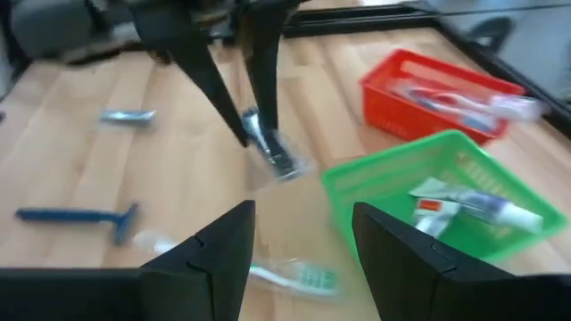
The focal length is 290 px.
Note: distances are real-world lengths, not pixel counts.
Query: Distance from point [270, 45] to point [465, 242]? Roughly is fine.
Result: approx 23cm
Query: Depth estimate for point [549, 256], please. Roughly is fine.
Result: It's 25cm away.
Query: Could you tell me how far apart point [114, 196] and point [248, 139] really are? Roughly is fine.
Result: approx 19cm
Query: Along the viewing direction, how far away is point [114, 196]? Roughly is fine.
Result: It's about 30cm away.
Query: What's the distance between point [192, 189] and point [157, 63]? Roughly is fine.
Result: Somewhere around 28cm.
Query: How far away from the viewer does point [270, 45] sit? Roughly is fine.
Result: 17cm, roughly.
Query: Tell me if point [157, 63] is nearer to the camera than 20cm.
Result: Nope
